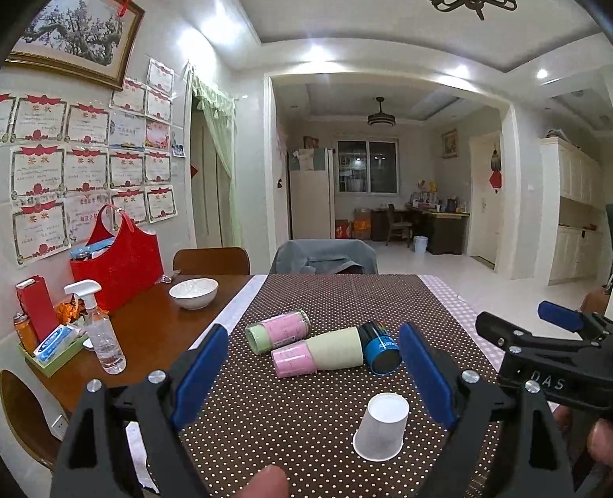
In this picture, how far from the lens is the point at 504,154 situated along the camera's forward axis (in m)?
2.305

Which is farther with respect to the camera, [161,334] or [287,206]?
[287,206]

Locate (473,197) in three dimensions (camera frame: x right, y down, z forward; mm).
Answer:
(2755, -889, 3330)

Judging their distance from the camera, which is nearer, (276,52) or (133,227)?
(133,227)

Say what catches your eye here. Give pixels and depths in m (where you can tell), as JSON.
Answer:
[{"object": "pink-and-green cup", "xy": [278, 332], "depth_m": 0.483}, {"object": "blue can", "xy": [380, 348], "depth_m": 0.395}, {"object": "white bowl", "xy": [194, 293]}, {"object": "brown dotted tablecloth", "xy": [310, 432], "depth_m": 0.284}, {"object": "white paper cup", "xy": [382, 428], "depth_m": 0.217}]

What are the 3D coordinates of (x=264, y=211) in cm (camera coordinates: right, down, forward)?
(-44.3, -38.9, 252.4)

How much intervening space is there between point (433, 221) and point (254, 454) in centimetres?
417.2

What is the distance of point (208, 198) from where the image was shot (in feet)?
7.802

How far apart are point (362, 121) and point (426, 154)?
1575mm

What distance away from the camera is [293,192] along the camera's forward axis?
13.168 feet

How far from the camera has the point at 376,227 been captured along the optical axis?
478.3 centimetres

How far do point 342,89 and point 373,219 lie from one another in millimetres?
2609

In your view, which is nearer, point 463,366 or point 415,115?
point 463,366

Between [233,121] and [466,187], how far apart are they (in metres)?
3.746

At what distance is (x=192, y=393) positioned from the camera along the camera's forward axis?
71 millimetres

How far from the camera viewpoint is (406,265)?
10.649 ft

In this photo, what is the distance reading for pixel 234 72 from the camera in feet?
7.100

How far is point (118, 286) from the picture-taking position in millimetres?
683
